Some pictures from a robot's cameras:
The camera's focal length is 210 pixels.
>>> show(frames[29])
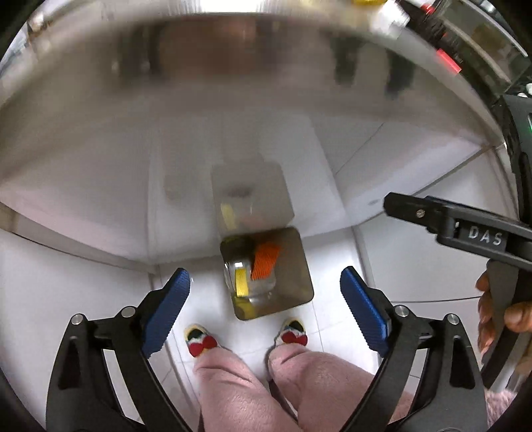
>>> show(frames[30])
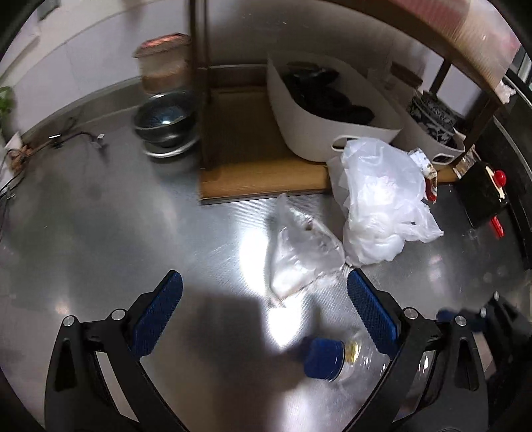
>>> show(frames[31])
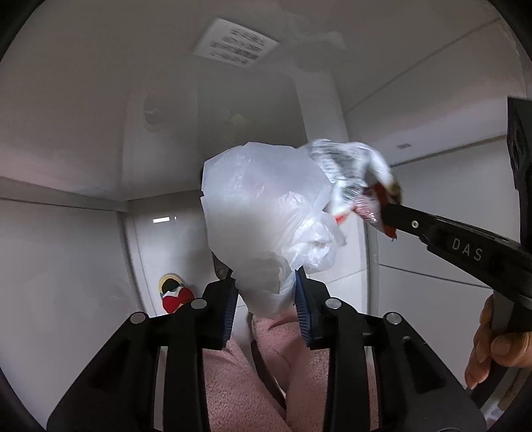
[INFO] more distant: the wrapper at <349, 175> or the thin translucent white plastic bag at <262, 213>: the wrapper
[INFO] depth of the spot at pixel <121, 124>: 5 in
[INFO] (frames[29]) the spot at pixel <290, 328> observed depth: 28 in
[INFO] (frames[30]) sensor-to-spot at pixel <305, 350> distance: 5 in
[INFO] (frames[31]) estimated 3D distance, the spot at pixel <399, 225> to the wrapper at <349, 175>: 2 in
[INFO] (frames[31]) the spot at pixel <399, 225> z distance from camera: 5 in
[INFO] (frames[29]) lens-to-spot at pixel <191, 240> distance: 17 in
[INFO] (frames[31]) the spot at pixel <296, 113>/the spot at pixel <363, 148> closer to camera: the spot at pixel <363, 148>
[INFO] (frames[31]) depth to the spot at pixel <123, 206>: 21 in
